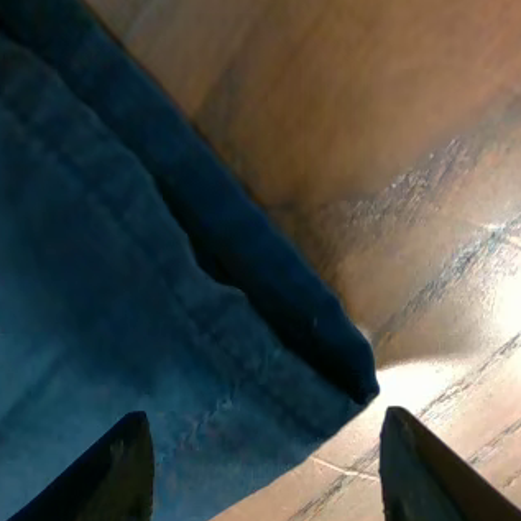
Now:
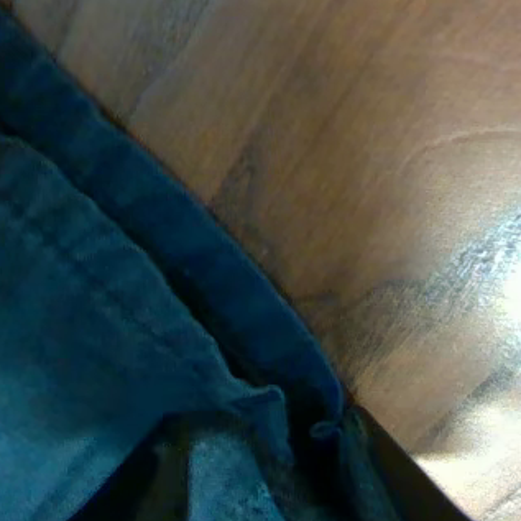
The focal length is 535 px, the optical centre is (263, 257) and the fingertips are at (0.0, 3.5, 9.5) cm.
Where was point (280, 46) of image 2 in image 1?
out of view
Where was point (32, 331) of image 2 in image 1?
[29, 230]
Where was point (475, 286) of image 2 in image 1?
[418, 202]
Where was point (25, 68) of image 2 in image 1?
out of view
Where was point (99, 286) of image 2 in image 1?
[94, 189]
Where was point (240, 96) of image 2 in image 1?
[225, 20]
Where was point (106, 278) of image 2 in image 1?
[101, 181]
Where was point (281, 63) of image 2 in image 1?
out of view
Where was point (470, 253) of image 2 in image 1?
[415, 172]
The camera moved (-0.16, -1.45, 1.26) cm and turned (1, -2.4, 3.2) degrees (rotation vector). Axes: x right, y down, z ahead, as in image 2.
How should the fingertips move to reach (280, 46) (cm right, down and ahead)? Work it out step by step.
Same point in image 1: out of view, so can't triangulate
Depth by eye ≈ 7.5 cm
Right of the camera = (x − centre x) × depth ÷ focal length = (280 − 263) × 7.5 ÷ 535 = 0.2 cm
Down from the camera = (y − centre y) × depth ÷ focal length = (46 − 257) × 7.5 ÷ 535 = -3.0 cm
From the fingertips = (right, down, depth) − fingertips = (0.2, -3.0, 7.5) − (0.0, 3.5, 9.5) = (0.2, -6.5, -2.0) cm
Between the fingers? no
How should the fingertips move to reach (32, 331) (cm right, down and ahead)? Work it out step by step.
Same point in image 1: (29, 230)
Lens distortion: small
Without the rotation = (29, 230) rotated by (-1, 2.4, -3.2) degrees = (54, 252)
Shift in y = 252 − 331 = -79 px
Pixels from centre = 252 − 257 = -5 px
Depth = (focal length × move down − pixels from centre × move ahead) ÷ shift = (535 × (-1.45) − (-5) × 1.26) ÷ (-79) = (-775.75 − (-6.3)) ÷ (-79) = -769.45 ÷ (-79) = 9.7 cm
Right of the camera = (x − centre x) × depth ÷ focal length = (32 − 263) × 9.7 ÷ 535 = -4.2 cm
Down from the camera = (y − centre y) × depth ÷ focal length = (331 − 257) × 9.7 ÷ 535 = 1.3 cm
From the fingertips = (right, down, depth) − fingertips = (-4.2, 1.3, 9.7) − (0.0, 3.5, 9.5) = (-4.2, -2.2, 0.2) cm
Between the fingers? no
